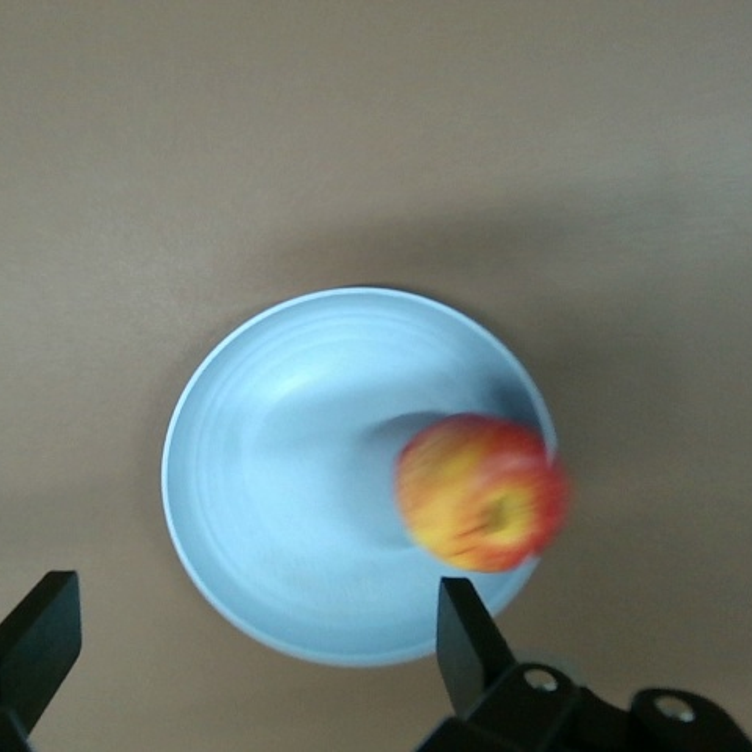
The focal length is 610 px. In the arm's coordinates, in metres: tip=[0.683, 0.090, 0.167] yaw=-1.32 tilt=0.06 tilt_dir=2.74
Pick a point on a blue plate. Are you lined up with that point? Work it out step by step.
Blue plate: pixel (295, 419)
Where the gripper would land: (290, 457)
Offset right in the image ≈ 0.003 m
Offset up in the image ≈ 0.021 m
Image right, in the arm's axes = (cos(yaw), sin(yaw)) = (cos(-1.32), sin(-1.32)) = (0.248, -0.969)
Image up, in the arm's axes = (-sin(yaw), cos(yaw)) = (0.969, 0.248)
Move = offset right · image right + offset up · image up = 0.003 · (0.248, -0.969) + 0.021 · (0.969, 0.248) = (0.021, 0.002) m
Target = tip + move = (0.683, 0.090) + (0.021, 0.002) = (0.704, 0.092) m
Length of the move = √(0.021² + 0.002²) = 0.021 m
Lined up (within 0.02 m)? 0.021 ≥ 0.02, so no
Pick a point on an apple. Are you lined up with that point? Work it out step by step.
Apple: pixel (478, 484)
Where the gripper would land: (290, 457)
Offset right in the image ≈ 0.084 m
Offset up in the image ≈ 0.003 m
Image right, in the arm's axes = (cos(yaw), sin(yaw)) = (cos(-1.32), sin(-1.32)) = (0.248, -0.969)
Image up, in the arm's axes = (-sin(yaw), cos(yaw)) = (0.969, 0.248)
Move = offset right · image right + offset up · image up = 0.084 · (0.248, -0.969) + 0.003 · (0.969, 0.248) = (0.024, -0.081) m
Target = tip + move = (0.683, 0.090) + (0.024, -0.081) = (0.707, 0.009) m
Length of the move = √(0.024² + (-0.081)²) = 0.084 m
Lined up (within 0.02 m)? 0.084 ≥ 0.02, so no
